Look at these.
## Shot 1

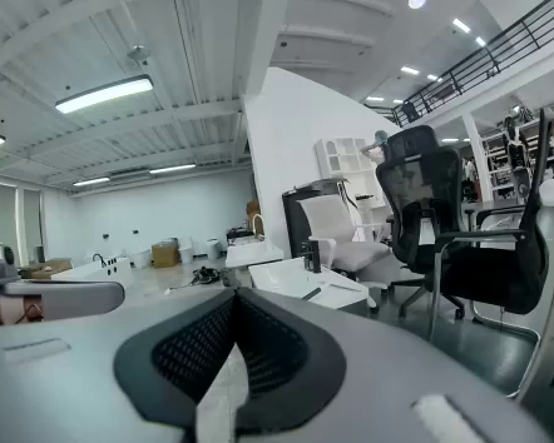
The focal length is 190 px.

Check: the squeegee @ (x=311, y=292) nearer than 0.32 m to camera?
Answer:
Nope.
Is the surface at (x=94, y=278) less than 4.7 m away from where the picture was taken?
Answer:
Yep.
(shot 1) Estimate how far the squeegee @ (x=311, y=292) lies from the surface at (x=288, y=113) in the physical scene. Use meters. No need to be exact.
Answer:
3.1 m.
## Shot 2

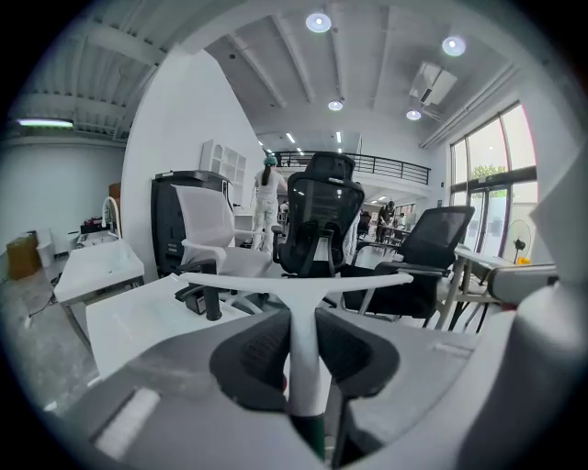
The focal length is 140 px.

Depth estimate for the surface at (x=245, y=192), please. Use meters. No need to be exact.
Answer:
2.9 m.
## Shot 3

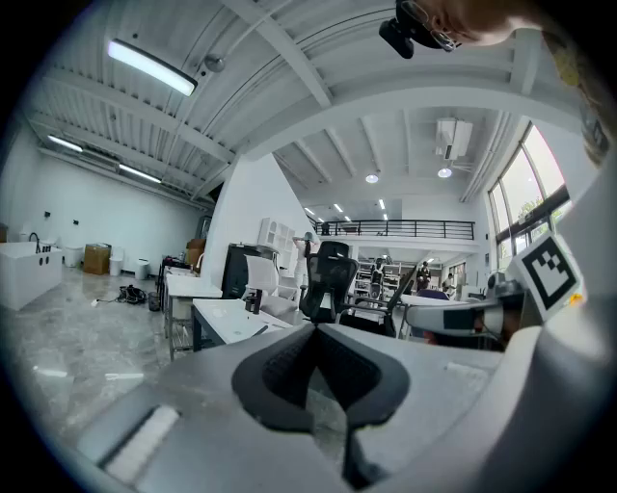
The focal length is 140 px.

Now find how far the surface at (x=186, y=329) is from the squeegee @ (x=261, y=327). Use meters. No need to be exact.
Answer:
1.3 m.
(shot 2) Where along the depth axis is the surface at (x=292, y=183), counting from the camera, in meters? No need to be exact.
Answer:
0.7 m.
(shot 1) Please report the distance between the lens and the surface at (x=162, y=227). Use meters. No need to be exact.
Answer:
4.6 m.
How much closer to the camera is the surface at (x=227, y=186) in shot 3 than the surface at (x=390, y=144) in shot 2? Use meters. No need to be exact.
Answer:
2.3 m.
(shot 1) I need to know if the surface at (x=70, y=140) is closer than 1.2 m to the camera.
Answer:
Nope.
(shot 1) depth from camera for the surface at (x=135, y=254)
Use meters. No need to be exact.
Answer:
4.4 m.
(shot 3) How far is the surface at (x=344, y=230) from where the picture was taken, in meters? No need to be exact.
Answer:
6.7 m.
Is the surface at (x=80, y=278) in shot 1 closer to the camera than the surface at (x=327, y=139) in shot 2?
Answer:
Yep.
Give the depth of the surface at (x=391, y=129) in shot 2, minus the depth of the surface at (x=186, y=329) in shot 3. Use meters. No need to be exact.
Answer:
2.8 m.
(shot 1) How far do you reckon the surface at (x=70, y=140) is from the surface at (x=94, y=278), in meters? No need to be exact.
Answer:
2.3 m.
